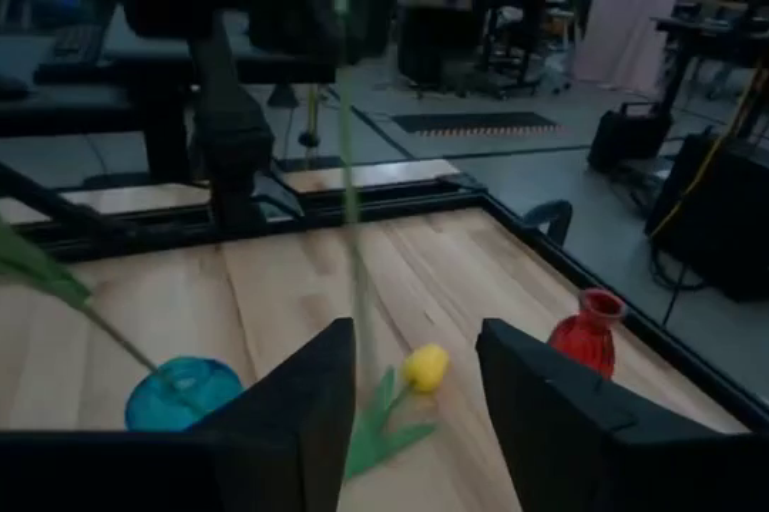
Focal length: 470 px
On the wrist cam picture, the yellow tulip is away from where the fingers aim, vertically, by 16.9 cm down.
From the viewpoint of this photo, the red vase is 36.8 cm away.
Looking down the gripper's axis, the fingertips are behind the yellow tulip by 24.9 cm.
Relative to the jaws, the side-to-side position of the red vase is 15.0 cm to the right.
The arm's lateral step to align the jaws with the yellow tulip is 3.0 cm to the right.
